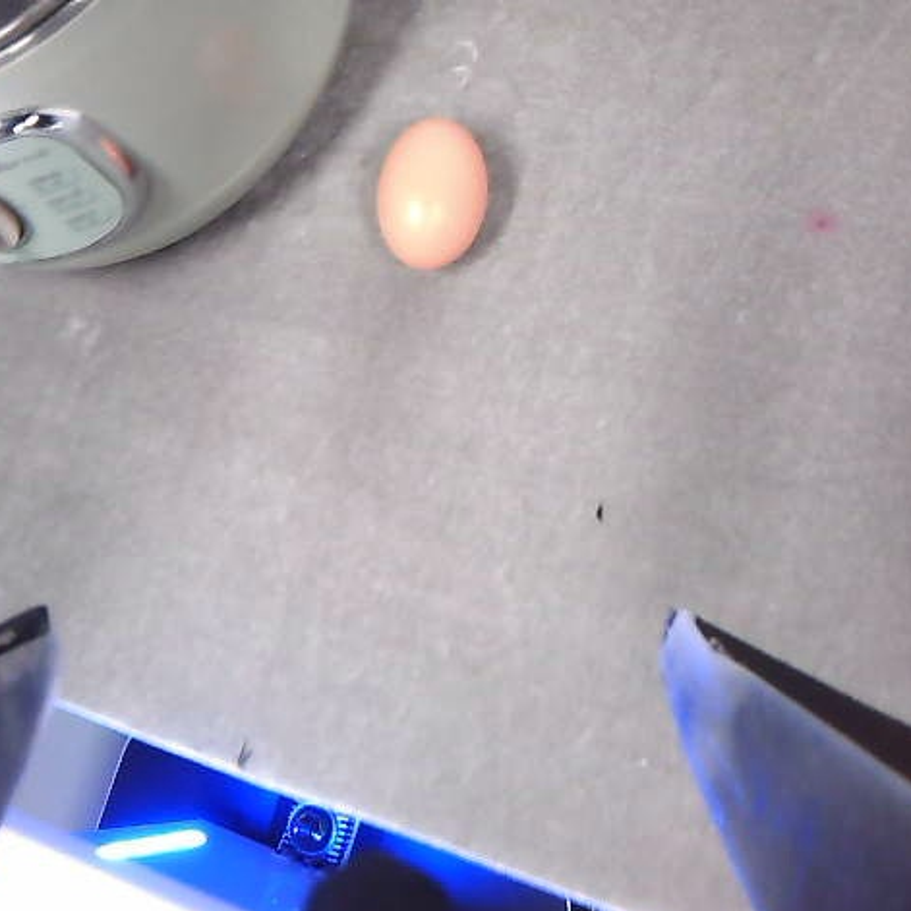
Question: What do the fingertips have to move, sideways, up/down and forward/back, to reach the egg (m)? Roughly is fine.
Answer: 0.03 metres right, 0.05 metres up and 0.23 metres forward

